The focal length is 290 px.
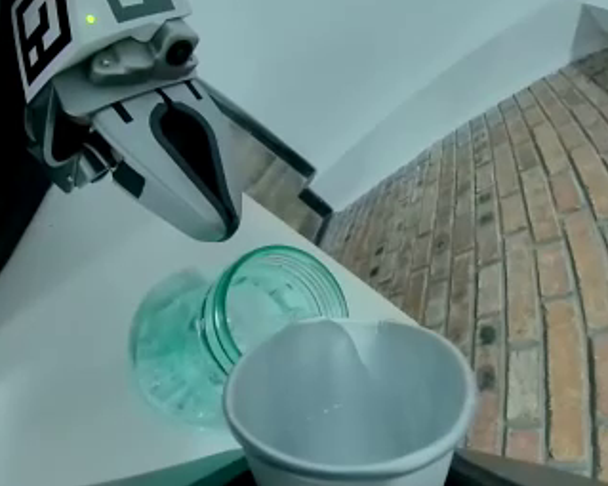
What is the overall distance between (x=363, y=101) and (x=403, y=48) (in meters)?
0.281

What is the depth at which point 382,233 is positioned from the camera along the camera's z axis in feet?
3.045

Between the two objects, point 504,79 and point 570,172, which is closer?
point 570,172

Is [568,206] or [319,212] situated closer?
[568,206]

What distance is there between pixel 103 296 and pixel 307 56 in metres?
1.243

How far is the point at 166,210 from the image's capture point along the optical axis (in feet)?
0.370

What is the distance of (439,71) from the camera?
38.94 inches

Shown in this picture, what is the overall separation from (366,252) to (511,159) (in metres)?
0.510

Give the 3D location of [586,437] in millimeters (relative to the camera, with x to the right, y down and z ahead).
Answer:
(309, 200, 175)

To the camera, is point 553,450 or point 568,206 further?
point 568,206

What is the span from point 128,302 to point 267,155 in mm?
1403

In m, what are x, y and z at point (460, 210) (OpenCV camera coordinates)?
(0.379, -0.093, 0.653)

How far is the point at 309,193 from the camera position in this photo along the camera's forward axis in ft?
5.164

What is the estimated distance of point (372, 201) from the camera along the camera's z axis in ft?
3.986

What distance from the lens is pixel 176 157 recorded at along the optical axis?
0.373ft

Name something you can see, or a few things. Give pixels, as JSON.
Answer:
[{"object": "cup", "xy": [349, 427]}, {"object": "jar", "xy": [235, 321]}]

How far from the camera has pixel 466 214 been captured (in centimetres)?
62.8

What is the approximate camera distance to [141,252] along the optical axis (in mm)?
322
